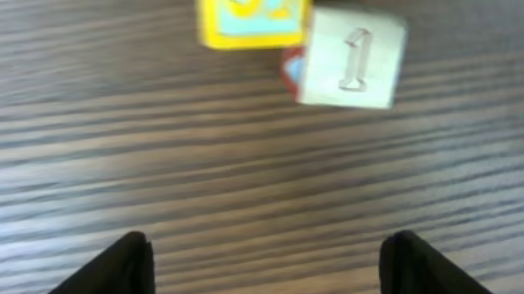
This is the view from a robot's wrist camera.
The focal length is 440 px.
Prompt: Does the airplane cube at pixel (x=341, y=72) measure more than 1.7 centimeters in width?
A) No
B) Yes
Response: B

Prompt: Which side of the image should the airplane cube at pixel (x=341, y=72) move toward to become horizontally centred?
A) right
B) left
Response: B

